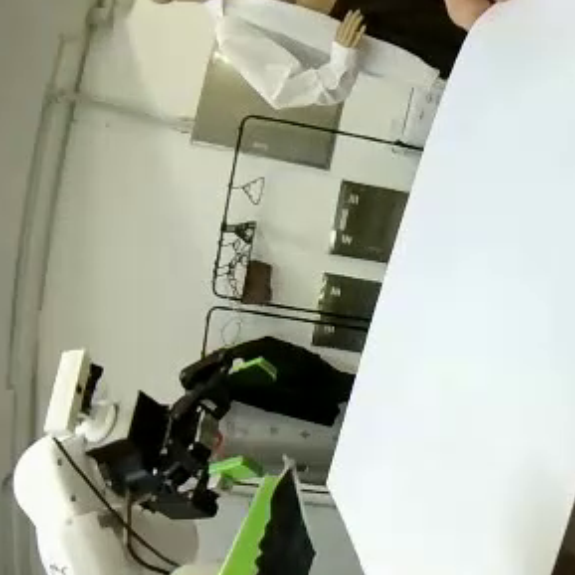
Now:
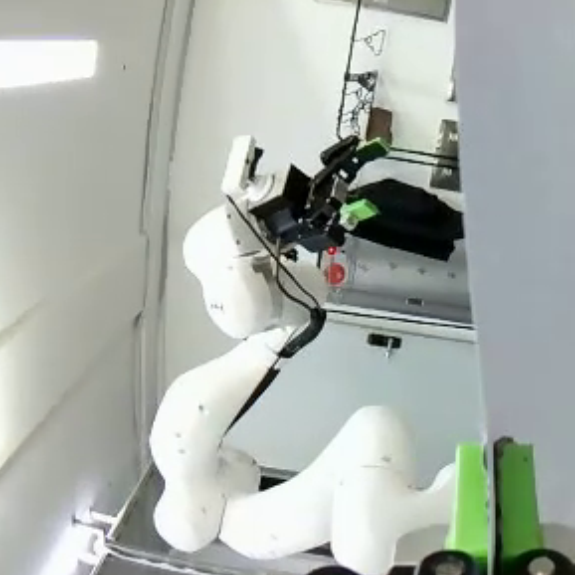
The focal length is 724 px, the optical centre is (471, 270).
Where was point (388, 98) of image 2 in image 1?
[267, 250]
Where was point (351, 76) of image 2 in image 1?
[228, 227]
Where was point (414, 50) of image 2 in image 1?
[294, 199]
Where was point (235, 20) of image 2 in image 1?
[109, 162]
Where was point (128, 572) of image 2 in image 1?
out of view
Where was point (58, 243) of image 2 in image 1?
out of view
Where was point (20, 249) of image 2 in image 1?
out of view
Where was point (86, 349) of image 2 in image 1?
out of view
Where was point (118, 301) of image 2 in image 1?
out of view
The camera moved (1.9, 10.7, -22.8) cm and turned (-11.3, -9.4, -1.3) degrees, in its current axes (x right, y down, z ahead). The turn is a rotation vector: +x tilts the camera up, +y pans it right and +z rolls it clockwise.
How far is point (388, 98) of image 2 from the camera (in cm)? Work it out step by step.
Match in image 1: (267, 250)
Lens distortion: too large to triangulate
Estimated depth ≈ 414.7 cm
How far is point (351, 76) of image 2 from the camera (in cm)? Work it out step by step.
Match in image 1: (228, 227)
Lens distortion: too large to triangulate
Estimated depth ≈ 411.0 cm
